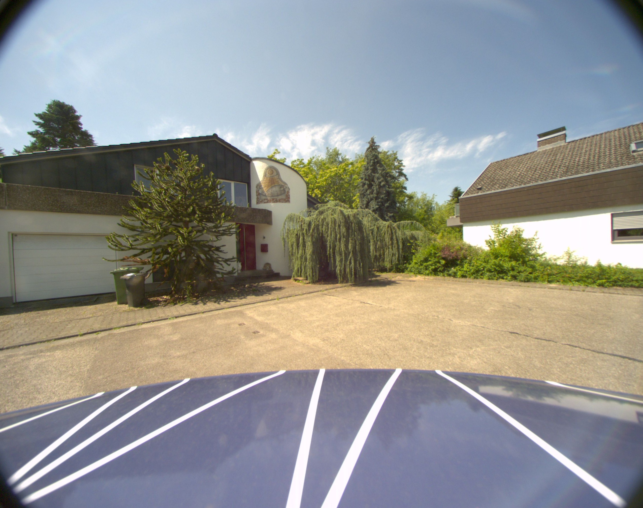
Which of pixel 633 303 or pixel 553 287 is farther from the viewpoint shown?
pixel 553 287

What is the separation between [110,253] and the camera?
793 cm

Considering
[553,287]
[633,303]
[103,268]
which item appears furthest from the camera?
[103,268]

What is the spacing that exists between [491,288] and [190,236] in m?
10.2

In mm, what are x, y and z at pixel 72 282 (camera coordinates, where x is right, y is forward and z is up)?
(-8265, 7442, -843)

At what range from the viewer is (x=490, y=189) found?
12.0 meters

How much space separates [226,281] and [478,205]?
13.5 m

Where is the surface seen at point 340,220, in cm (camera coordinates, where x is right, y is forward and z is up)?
(73, 914, 144)

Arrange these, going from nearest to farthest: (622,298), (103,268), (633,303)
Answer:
1. (633,303)
2. (622,298)
3. (103,268)

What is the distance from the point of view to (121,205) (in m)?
8.01

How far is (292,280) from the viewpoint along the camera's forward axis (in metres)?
10.4

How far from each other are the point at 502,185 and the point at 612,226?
4.40m

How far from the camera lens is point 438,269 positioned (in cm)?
1080

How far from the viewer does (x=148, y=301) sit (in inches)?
301

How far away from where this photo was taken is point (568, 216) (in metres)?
9.72

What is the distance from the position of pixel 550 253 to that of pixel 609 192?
2.87m

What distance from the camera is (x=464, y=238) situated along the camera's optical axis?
42.1 feet

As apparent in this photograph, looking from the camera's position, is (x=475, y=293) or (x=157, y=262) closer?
(x=475, y=293)

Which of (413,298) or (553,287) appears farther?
(553,287)

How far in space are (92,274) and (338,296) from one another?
27.7 feet

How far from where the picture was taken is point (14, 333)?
490 centimetres

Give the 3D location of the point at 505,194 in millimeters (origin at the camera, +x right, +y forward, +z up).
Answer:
(9088, 11199, 3095)

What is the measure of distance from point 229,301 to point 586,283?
11.4 m
